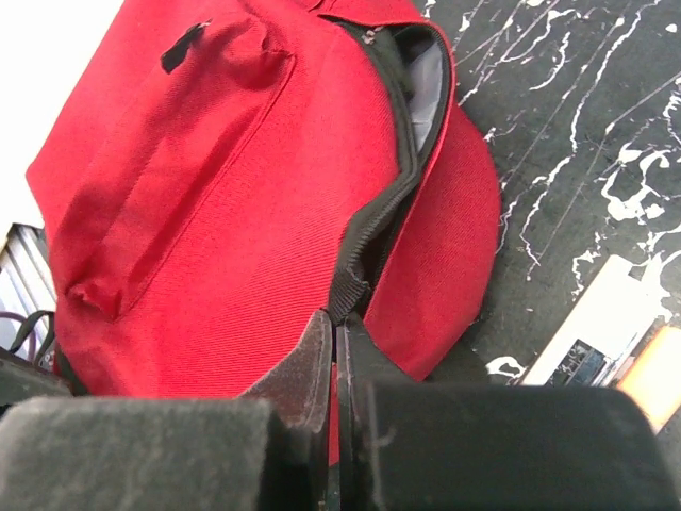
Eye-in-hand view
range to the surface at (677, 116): 237 millimeters
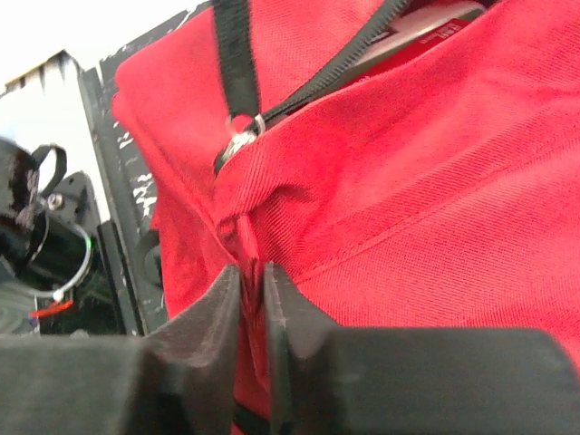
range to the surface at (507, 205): 169 millimeters
